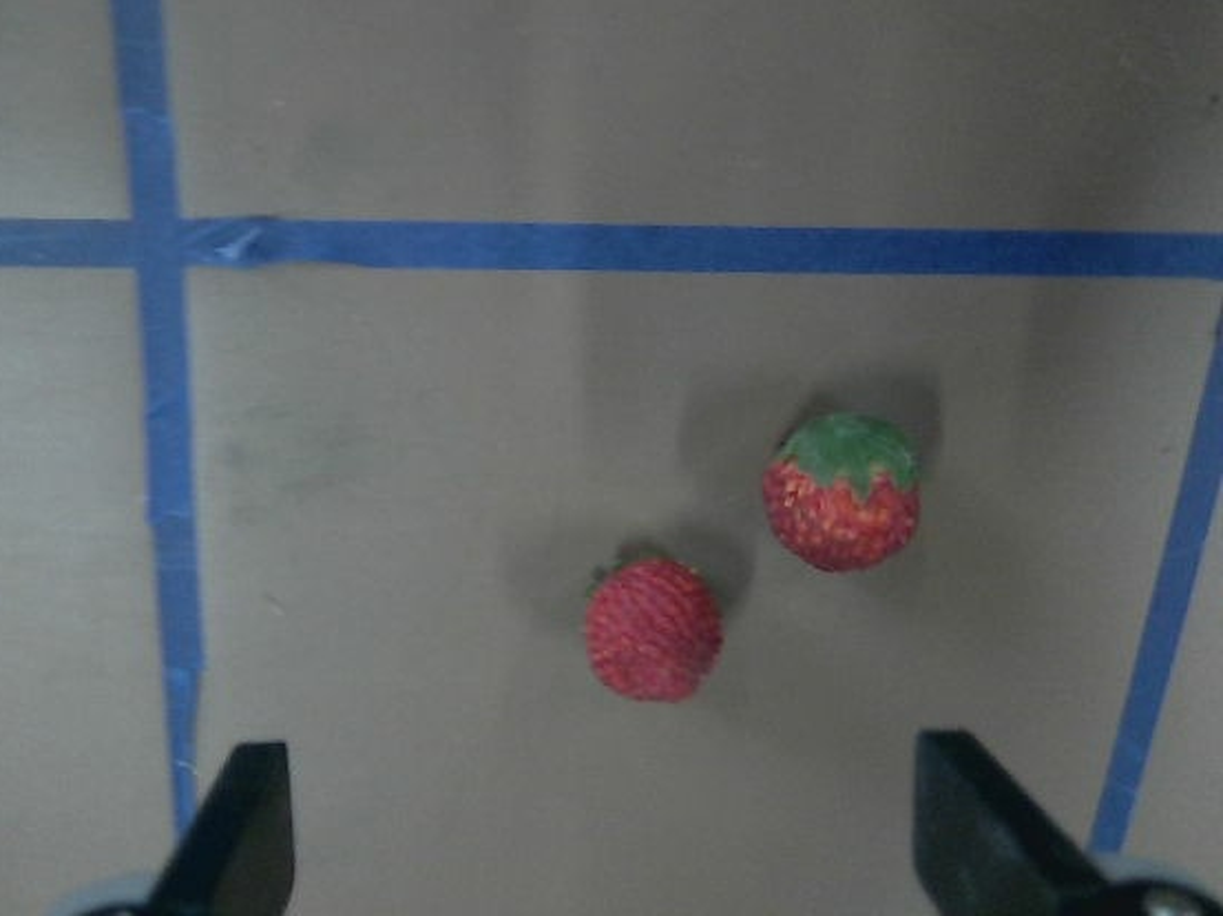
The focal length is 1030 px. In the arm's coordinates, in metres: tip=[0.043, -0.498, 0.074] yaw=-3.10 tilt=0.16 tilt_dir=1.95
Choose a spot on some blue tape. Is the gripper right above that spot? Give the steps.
Blue tape: at (1166, 596)
Spot straight below the gripper: (556, 555)
Error right in the image ≈ 0.147 m
Error up in the image ≈ -0.017 m
Image right, in the arm's axes = (cos(yaw), sin(yaw)) = (cos(-3.10), sin(-3.10)) = (-0.999, -0.042)
Image up, in the arm's axes = (-sin(yaw), cos(yaw)) = (0.042, -0.999)
Move = error right × image right + error up × image up = 0.147 × (-0.999, -0.042) + (-0.017) × (0.042, -0.999) = (-0.148, 0.011) m
New position = tip + move = (0.043, -0.498) + (-0.148, 0.011) = (-0.105, -0.487) m
Length of the move = √((-0.148)² + 0.011²) = 0.148 m
Lined up (within 0.02 m)? 0.148 ≥ 0.02, so no
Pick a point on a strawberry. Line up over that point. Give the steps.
Strawberry: at (841, 483)
Spot straight below the gripper: (556, 555)
Error right in the image ≈ 0.055 m
Error up in the image ≈ 0.025 m
Image right, in the arm's axes = (cos(yaw), sin(yaw)) = (cos(-3.10), sin(-3.10)) = (-0.999, -0.042)
Image up, in the arm's axes = (-sin(yaw), cos(yaw)) = (0.042, -0.999)
Move = error right × image right + error up × image up = 0.055 × (-0.999, -0.042) + 0.025 × (0.042, -0.999) = (-0.054, -0.027) m
New position = tip + move = (0.043, -0.498) + (-0.054, -0.027) = (-0.011, -0.525) m
Length of the move = √((-0.054)² + (-0.027)²) = 0.060 m
Lined up before the move (within 0.02 m)? 0.060 ≥ 0.02, so no
